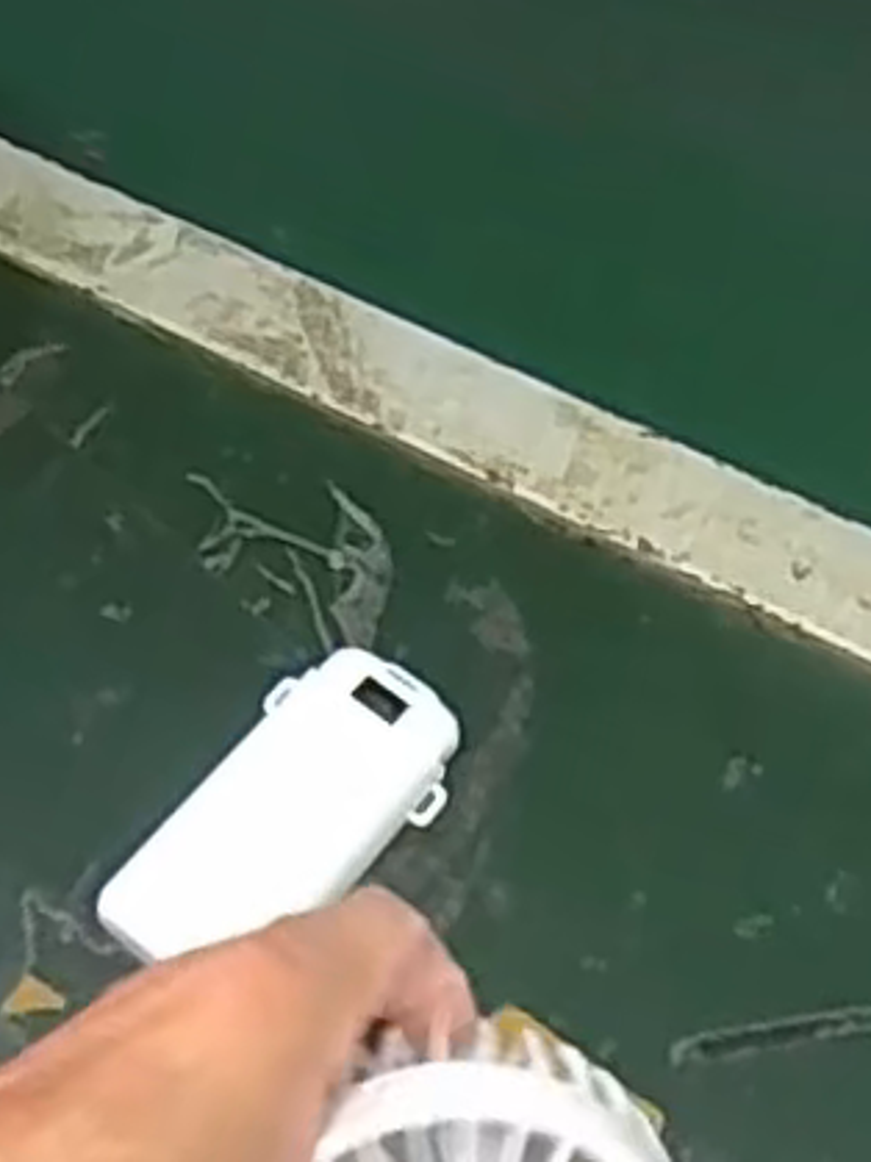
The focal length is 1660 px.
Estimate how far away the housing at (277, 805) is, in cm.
41.2
